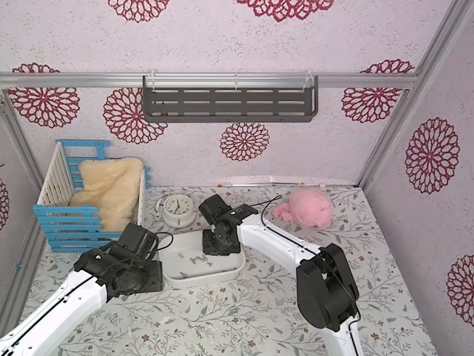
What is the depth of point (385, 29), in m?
0.868
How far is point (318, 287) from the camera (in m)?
0.566
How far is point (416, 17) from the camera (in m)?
0.844
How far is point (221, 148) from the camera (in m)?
1.180
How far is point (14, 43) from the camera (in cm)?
88.7
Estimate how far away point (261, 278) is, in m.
1.002
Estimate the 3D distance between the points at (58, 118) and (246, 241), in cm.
73.0
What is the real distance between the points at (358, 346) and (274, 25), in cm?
77.8
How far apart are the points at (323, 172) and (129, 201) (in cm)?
72.8
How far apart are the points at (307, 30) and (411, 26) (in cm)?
26.2
